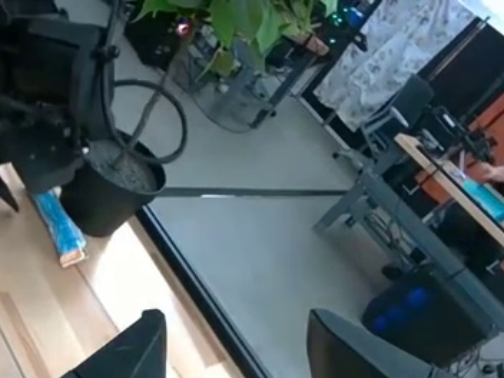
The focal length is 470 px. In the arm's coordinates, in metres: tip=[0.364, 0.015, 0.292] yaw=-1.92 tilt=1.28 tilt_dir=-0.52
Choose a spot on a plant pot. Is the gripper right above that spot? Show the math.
Plant pot: at (113, 186)
Spot straight below the gripper: below the picture
Error right in the picture ≈ -0.001 m
Error up in the picture ≈ 0.372 m
Picture right, in the arm's axes = (cos(yaw), sin(yaw)) = (cos(-1.92), sin(-1.92)) = (-0.342, -0.940)
Picture up, in the arm's axes = (-sin(yaw), cos(yaw)) = (0.940, -0.342)
Move = error right · picture right + error up · picture up = -0.001 · (-0.342, -0.940) + 0.372 · (0.940, -0.342) = (0.350, -0.126) m
Goal = tip + move = (0.364, 0.015) + (0.350, -0.126) = (0.714, -0.111) m
Distance to move = √(0.350² + (-0.126)²) = 0.372 m
Lined up (within 0.02 m)? 0.372 ≥ 0.02, so no
